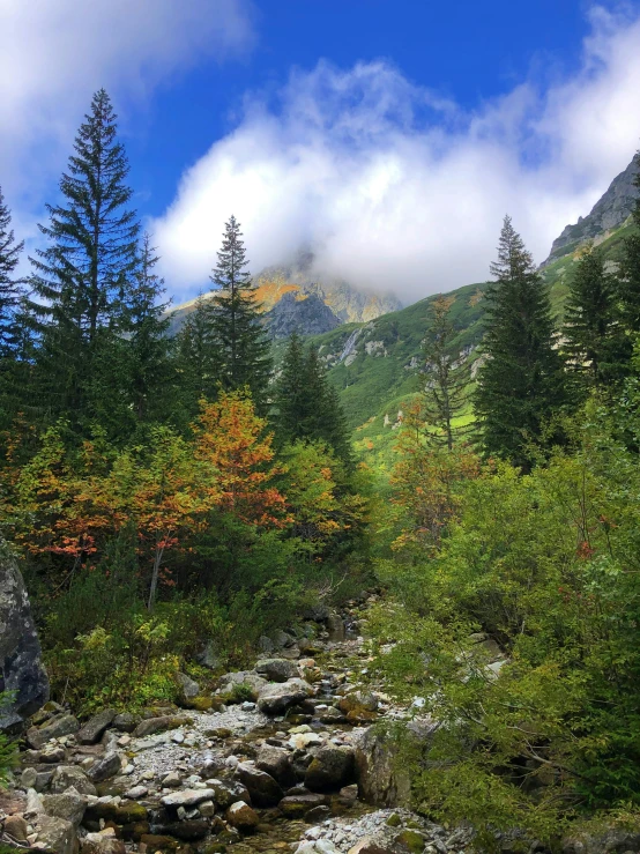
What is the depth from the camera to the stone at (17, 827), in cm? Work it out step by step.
Opposite edges: (18, 815), (18, 840)
Real size across the view ~ 27.0 cm
Apparent size = 840 - 815 = 25 px
Focal length ~ 500 px
Depth = focal length * real size / apparent size = 500 * 27.0 / 25 = 540.0 cm
